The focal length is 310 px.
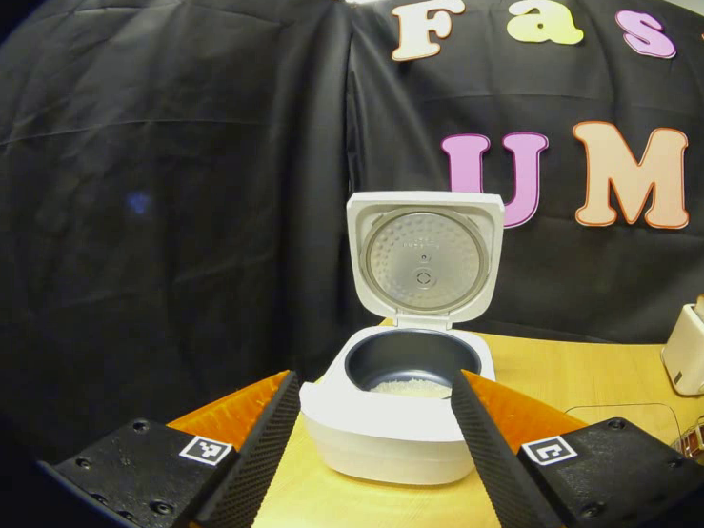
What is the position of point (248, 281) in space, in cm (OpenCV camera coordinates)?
(-26.3, 5.3, 73.9)

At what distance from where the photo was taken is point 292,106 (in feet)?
2.333

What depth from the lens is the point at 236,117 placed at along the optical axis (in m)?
0.600

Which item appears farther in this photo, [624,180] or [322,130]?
[322,130]

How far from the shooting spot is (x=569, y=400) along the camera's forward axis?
399 mm

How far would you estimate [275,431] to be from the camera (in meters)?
0.104

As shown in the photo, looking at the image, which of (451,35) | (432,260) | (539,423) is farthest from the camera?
(451,35)

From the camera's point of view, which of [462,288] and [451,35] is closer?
[462,288]

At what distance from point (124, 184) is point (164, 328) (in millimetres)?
351

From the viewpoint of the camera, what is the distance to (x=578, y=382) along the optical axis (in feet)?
1.441

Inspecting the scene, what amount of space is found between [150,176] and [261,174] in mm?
285

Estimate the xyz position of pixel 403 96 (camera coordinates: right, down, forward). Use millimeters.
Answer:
(143, -560, 765)

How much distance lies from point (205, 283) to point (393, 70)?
0.868 meters

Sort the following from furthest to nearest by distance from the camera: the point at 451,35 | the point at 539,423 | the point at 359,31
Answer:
1. the point at 359,31
2. the point at 451,35
3. the point at 539,423

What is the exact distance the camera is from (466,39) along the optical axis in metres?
0.596

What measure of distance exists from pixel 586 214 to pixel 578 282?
0.647 feet

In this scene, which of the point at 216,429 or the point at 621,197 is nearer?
the point at 216,429

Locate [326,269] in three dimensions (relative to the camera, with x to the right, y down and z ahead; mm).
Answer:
(-76, 18, 889)

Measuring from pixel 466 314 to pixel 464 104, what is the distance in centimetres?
63.5

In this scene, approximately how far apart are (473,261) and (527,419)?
13.83 inches

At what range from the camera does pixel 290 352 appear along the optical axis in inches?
35.28

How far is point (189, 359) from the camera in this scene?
2.060 feet

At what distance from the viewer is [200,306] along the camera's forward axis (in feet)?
2.106
